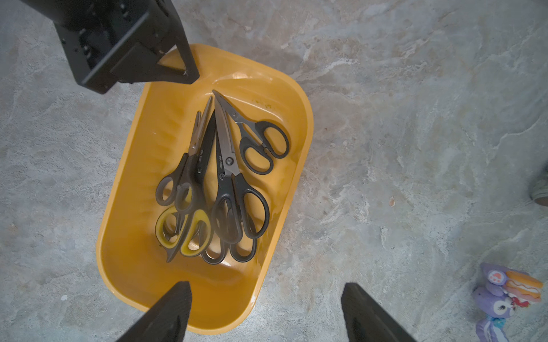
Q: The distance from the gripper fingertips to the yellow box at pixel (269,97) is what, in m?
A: 0.195 meters.
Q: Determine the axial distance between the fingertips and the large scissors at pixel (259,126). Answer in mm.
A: 185 millimeters.
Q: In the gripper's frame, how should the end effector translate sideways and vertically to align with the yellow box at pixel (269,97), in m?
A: Right 0.002 meters, then up 0.069 meters.
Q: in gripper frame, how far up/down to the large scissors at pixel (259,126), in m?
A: Up 0.037 meters.
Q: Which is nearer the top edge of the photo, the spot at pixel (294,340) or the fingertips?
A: The fingertips.
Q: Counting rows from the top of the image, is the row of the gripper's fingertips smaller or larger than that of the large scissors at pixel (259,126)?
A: Larger.
